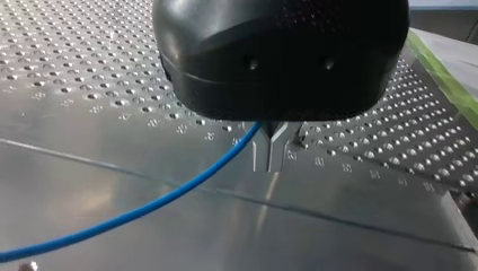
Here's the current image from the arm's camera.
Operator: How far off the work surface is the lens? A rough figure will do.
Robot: 131 mm
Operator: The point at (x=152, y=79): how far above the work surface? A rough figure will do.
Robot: 0 mm
